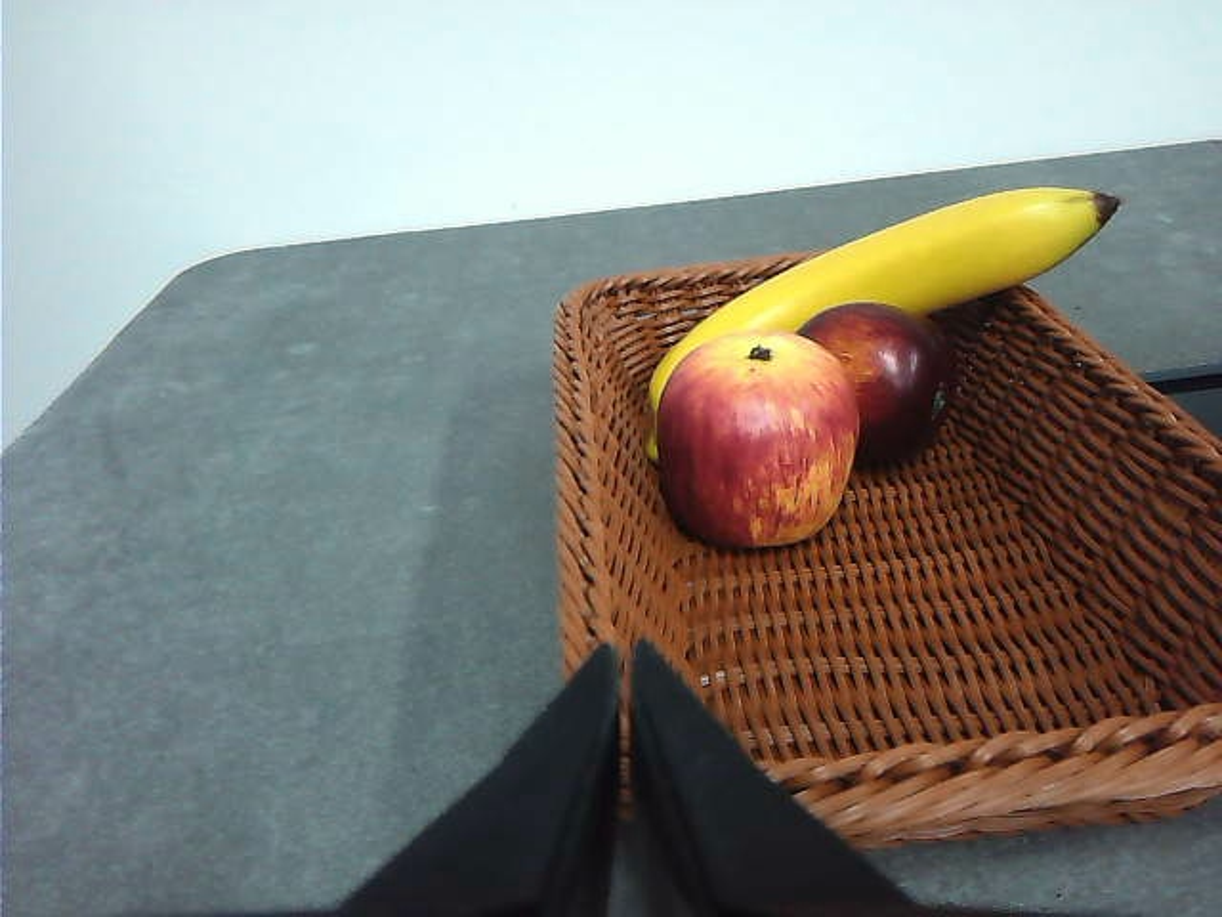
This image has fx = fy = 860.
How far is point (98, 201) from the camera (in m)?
0.647
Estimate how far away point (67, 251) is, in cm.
66.2
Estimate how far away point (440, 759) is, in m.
0.258
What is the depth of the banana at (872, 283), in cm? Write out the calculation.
True size ≈ 18.0 cm
Edge pixels: (665, 356), (1114, 198)
Apparent size = √((1114 − 665)² + (356 − 198)²) = 476 px
Depth = focal length × true size / apparent size = 860 × 18.0 / 476 = 32.5 cm
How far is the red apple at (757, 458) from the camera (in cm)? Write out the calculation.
True size ≈ 7.2 cm
Edge pixels: (757, 335), (757, 545)
Apparent size = 545 − 335 = 210 px
Depth = focal length × true size / apparent size = 860 × 7.2 / 210 = 29.5 cm
